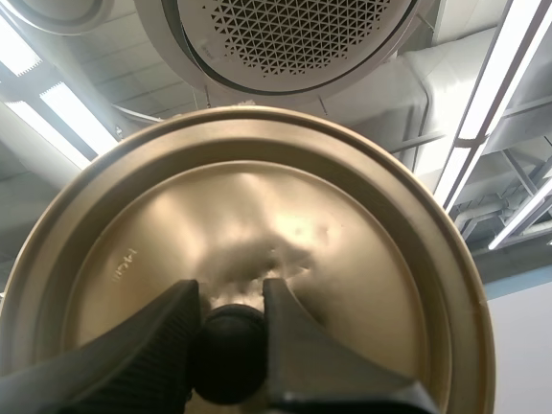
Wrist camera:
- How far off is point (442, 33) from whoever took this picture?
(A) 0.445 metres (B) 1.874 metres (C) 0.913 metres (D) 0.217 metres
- (B)
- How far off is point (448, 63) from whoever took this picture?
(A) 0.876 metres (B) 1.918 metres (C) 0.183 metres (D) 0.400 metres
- (B)
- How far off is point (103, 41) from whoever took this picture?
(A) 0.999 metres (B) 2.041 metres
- (B)
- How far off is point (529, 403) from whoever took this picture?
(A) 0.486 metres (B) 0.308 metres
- (A)
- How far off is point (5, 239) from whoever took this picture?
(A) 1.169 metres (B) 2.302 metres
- (B)
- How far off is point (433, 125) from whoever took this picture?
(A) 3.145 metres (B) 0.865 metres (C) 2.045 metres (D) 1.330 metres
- (C)
